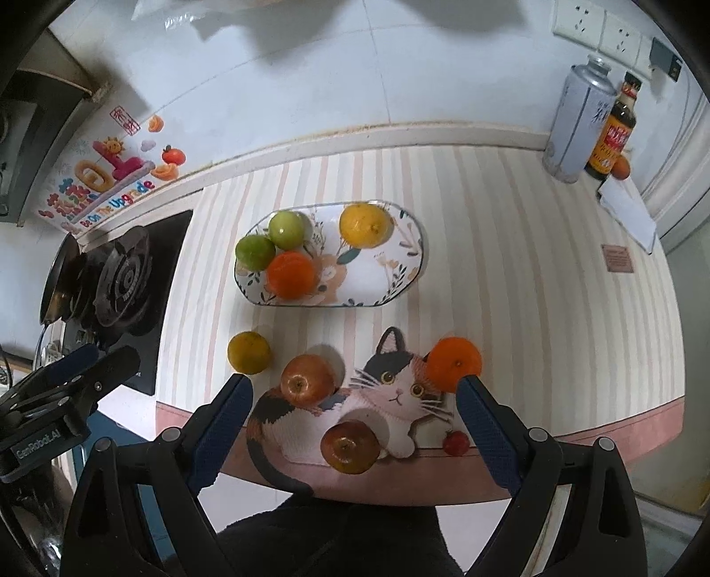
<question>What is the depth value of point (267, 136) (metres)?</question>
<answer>0.426</answer>
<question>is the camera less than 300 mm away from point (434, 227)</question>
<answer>No</answer>
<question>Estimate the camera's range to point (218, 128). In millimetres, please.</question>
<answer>388</answer>
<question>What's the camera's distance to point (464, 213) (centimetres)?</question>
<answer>37.0</answer>
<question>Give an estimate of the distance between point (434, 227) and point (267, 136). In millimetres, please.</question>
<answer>345</answer>
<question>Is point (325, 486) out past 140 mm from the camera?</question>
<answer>Yes</answer>
